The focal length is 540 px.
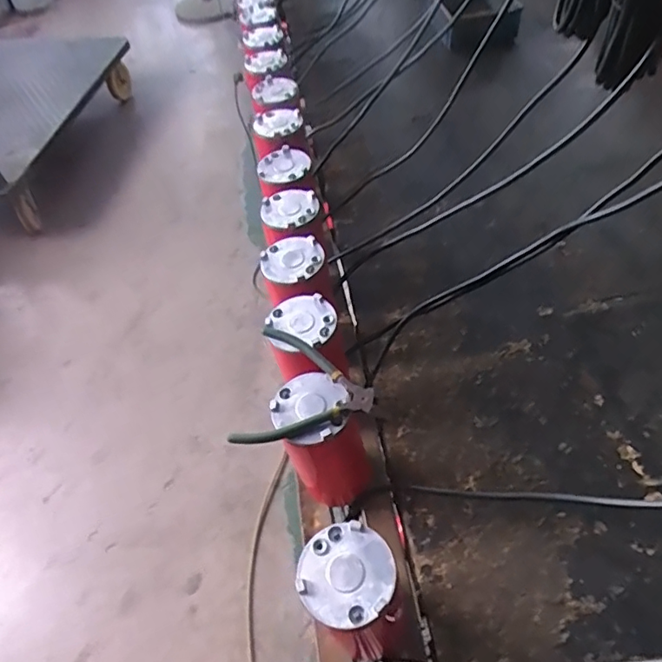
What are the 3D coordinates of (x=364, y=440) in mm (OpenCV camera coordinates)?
(40, 133, 646)

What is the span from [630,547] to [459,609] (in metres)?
0.195

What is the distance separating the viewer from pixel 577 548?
22.35 inches

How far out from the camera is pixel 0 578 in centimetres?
142.0

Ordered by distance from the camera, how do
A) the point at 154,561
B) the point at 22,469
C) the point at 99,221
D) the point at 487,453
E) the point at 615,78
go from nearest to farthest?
the point at 615,78, the point at 487,453, the point at 154,561, the point at 22,469, the point at 99,221

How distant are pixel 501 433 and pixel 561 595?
0.185m

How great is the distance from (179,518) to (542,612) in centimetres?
117.7

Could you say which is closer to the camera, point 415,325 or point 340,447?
point 340,447

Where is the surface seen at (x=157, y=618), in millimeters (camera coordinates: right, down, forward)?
(-441, 732, 1362)

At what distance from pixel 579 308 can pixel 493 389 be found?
0.206 meters

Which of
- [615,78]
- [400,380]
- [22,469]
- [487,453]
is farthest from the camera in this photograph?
[22,469]

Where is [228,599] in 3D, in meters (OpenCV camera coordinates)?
(-0.258, 0.673, 1.341)

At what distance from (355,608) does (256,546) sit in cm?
110.0

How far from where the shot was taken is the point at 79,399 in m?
1.726

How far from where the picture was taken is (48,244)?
7.354 feet

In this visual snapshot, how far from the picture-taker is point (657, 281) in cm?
80.1

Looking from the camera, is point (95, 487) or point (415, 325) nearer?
point (415, 325)

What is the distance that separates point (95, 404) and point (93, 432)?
3.64 inches

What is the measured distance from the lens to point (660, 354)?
0.712 m

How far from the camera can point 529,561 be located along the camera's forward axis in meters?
0.563

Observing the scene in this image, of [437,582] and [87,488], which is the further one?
[87,488]

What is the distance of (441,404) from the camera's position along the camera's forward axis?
695 mm

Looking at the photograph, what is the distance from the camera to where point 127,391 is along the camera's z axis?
5.738ft
